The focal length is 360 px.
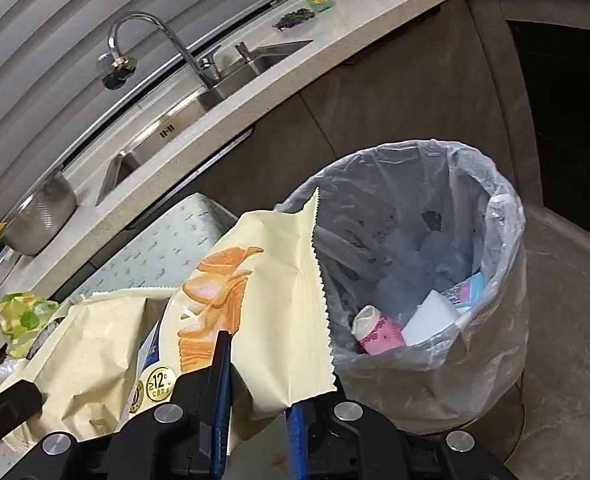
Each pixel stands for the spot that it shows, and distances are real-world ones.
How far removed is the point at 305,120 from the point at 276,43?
1.293 feet

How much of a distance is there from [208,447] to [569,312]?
1065 millimetres

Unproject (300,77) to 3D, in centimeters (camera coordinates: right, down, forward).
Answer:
(1.4, -29.0, 61.1)

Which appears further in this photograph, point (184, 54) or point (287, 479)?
point (184, 54)

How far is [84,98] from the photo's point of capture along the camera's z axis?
97.6 centimetres

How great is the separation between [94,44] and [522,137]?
1301 mm

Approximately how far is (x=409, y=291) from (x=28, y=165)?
120.2 cm

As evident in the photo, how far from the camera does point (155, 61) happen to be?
1028 mm

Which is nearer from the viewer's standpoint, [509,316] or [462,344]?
[462,344]

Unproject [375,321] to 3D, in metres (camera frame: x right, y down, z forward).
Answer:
(0.107, 0.105, 0.465)

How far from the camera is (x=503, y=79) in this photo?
2.521 feet

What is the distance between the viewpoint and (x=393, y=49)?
66.1 centimetres

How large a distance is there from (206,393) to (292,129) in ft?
2.064

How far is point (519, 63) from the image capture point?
68.7 cm

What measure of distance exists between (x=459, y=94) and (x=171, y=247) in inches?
28.71

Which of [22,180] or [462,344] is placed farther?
[22,180]

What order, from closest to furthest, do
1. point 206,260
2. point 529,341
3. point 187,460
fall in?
point 187,460, point 206,260, point 529,341

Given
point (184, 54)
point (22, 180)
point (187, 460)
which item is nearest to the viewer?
point (187, 460)

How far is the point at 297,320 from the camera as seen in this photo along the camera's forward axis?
4.48 inches

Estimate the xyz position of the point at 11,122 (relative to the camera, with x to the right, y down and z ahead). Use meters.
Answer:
(-0.912, -0.401, 0.890)

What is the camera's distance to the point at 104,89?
994mm

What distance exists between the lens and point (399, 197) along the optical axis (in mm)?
424

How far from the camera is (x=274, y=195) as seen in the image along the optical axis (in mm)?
709
